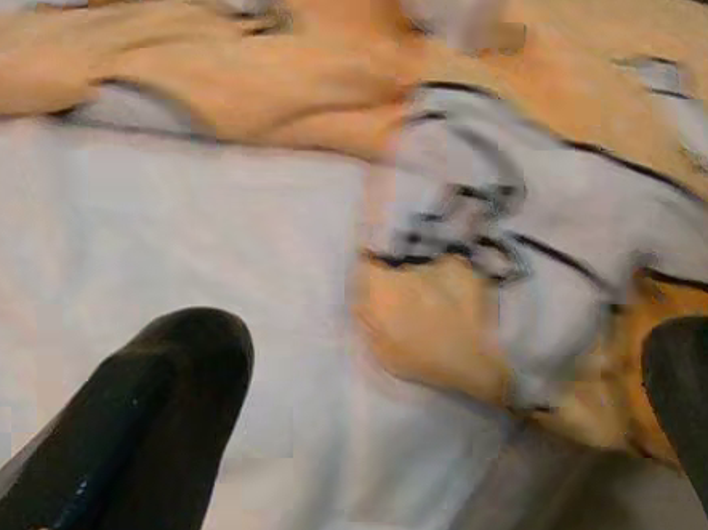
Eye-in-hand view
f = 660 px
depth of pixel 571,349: 36.9 centimetres
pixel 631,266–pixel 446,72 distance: 17.1 centimetres
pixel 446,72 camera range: 42.6 centimetres
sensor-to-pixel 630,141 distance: 40.2 centimetres
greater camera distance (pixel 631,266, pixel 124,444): pixel 631,266
